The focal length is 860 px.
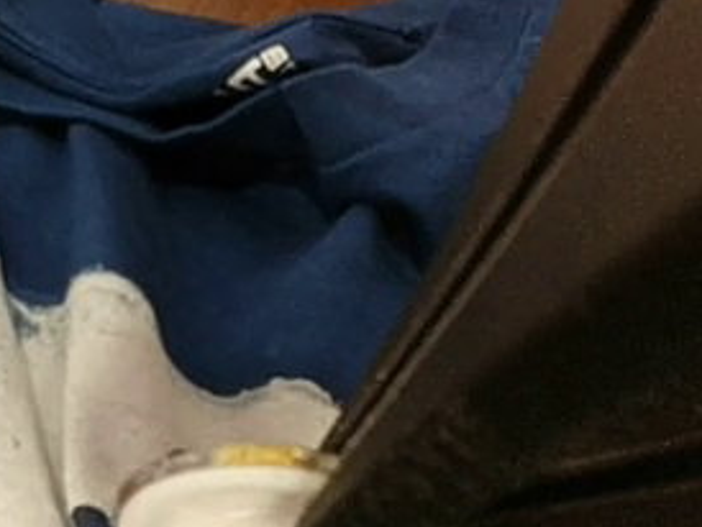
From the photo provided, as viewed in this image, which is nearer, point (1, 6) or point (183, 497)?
point (183, 497)

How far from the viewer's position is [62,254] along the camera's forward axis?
179mm

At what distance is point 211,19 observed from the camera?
0.772 feet

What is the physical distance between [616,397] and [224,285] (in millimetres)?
151

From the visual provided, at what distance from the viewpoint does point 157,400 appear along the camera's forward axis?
6.00 inches

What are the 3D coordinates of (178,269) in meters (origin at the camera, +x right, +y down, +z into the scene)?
(-0.039, 0.001, 0.192)

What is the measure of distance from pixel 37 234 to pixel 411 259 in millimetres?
84

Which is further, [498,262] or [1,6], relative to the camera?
[1,6]

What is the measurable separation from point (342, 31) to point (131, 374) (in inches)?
4.40

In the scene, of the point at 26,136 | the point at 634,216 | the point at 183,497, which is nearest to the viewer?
the point at 634,216

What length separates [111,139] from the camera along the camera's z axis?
0.201 meters

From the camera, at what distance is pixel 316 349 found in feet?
0.581

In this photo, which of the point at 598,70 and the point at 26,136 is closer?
the point at 598,70

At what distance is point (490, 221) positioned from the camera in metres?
0.064

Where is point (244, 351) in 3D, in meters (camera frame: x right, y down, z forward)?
(-0.022, 0.018, 0.177)

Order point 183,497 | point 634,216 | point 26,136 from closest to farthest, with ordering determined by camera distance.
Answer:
point 634,216, point 183,497, point 26,136

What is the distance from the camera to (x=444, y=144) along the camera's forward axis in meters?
0.196

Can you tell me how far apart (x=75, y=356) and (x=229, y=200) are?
70mm

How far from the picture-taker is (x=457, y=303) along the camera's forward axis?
0.204 feet

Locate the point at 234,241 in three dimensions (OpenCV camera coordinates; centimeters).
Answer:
(-2.7, -0.5, 20.0)

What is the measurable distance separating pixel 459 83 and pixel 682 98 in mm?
176

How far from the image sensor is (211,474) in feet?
0.272

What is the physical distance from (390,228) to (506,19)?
77mm
